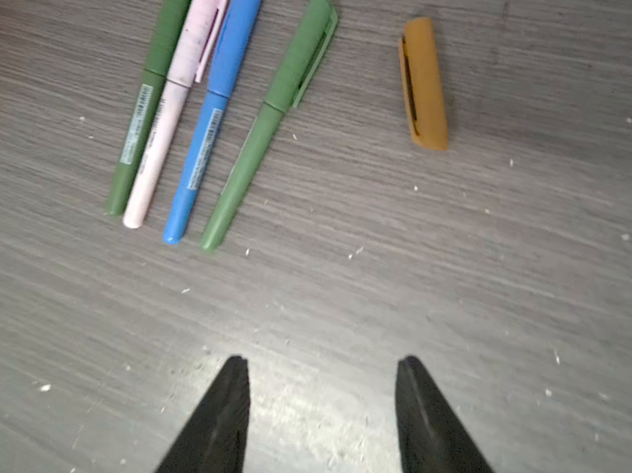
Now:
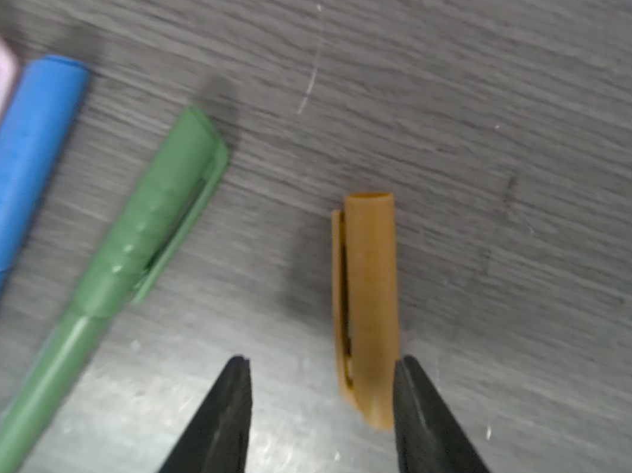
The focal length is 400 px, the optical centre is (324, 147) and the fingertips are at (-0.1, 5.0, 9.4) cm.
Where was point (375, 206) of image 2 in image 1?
[418, 23]
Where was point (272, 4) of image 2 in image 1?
out of view
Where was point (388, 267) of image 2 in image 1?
[432, 60]
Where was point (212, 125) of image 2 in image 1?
out of view
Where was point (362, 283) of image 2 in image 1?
[418, 67]
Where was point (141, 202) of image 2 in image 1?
[292, 52]
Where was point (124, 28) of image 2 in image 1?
out of view
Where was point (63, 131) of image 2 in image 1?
[251, 23]
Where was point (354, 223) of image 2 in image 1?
[410, 38]
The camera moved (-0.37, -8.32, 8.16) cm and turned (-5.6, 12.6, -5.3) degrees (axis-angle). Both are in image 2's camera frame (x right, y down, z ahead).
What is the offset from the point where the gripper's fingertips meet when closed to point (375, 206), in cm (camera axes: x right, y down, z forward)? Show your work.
Match in image 1: (418, 23)
Lens distortion: small
With the camera's turn undone = (418, 23) rotated by (5.6, -12.6, 5.3) degrees = (343, -12)
Shift in y = -12 - 206 = -218 px
Pixels from centre = -12 - 147 = -159 px
Depth = (focal length * move down - pixels from centre * move ahead) / shift = (400 * (-8.32) - (-159) * 8.16) / (-218) = (-3328 - (-1297.44)) / (-218) = -2030.56 / (-218) = 9.3 cm
Right of the camera = (x - centre x) * depth / focal length = (375 - 324) * 9.3 / 400 = 1.2 cm
Down from the camera = (y - centre y) * depth / focal length = (206 - 147) * 9.3 / 400 = 1.4 cm
Offset = (right, down, depth) - fingertips = (1.2, 1.4, 9.3) - (-0.1, 5.0, 9.4) = (1.3, -3.6, -0.1) cm
Would closing now pinch that exact spot? no
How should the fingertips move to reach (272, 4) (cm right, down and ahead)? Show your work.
Match in image 1: out of view, so can't triangulate
Depth by eye ≈ 11.2 cm
Right of the camera ≈ -1.5 cm
Down from the camera ≈ -3.8 cm
Offset = (right, down, depth) - fingertips = (-1.5, -3.8, 11.2) - (-0.1, 5.0, 9.4) = (-1.4, -8.8, 1.8) cm
Would closing now pinch that exact spot? no
